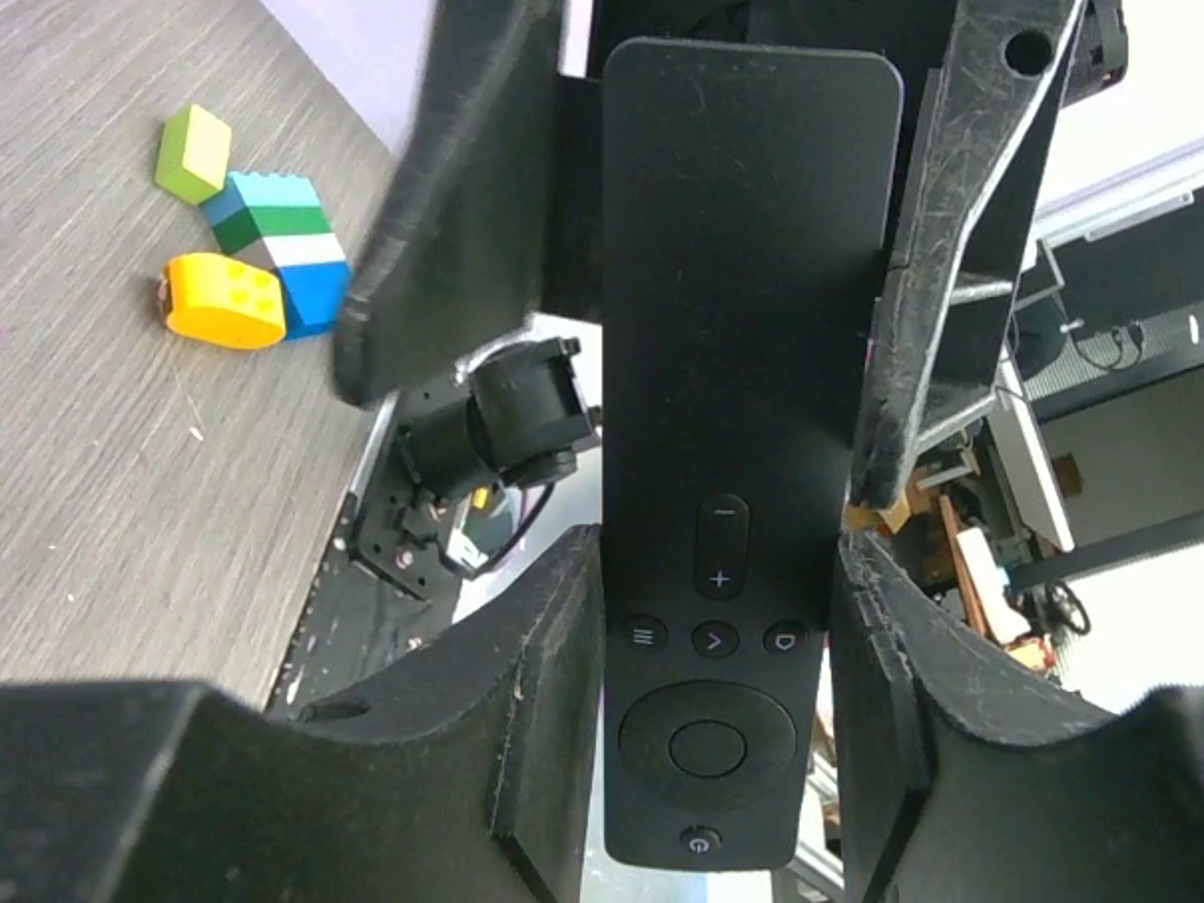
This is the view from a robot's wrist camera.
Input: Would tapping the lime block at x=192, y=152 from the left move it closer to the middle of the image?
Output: Yes.
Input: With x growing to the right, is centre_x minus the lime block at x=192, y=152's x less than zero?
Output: No.
